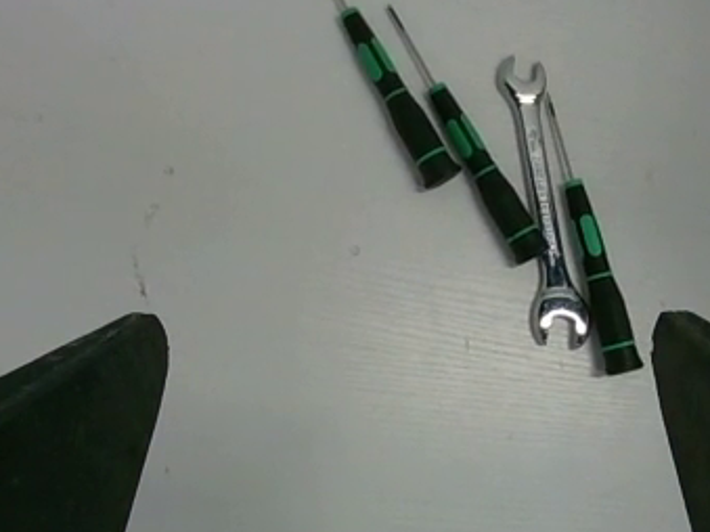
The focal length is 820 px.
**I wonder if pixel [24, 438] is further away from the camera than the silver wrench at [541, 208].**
No.

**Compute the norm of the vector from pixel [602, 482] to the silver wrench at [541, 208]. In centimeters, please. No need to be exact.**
It comes to 14 centimeters.

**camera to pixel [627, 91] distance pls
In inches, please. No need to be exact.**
17 inches, roughly.

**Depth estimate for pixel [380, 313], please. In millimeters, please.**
Roughly 383 millimeters from the viewpoint.

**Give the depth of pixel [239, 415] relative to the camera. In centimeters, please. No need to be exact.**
Looks like 37 centimeters.

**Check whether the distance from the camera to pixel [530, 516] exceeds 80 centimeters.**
No.

